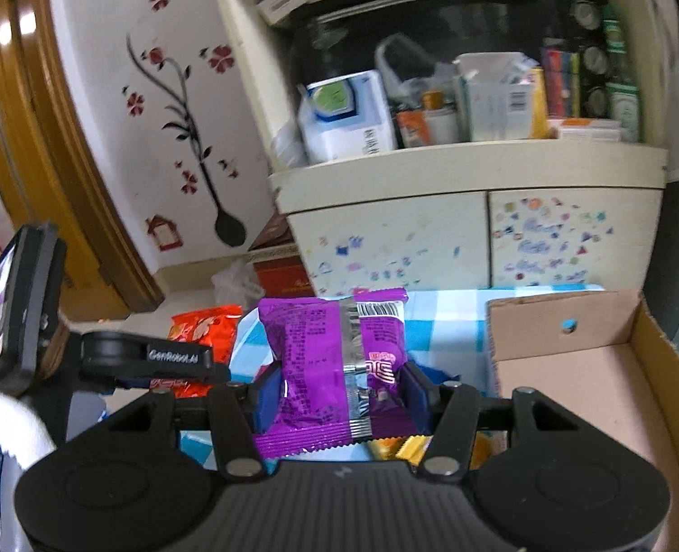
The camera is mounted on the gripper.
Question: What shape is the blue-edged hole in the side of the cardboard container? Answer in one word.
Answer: Oval

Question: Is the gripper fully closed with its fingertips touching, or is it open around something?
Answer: Partly open, gripping a packet

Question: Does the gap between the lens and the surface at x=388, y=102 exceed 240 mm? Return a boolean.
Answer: true

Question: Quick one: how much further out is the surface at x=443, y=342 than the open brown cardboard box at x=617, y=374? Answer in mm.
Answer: 131

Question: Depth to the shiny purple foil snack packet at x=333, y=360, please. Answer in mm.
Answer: 132

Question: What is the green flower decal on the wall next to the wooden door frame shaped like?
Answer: The flowers on that wall decal are red, not green, and they grow on a dark curving stem.

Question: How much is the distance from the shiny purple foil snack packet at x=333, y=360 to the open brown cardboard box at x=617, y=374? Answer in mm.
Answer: 317

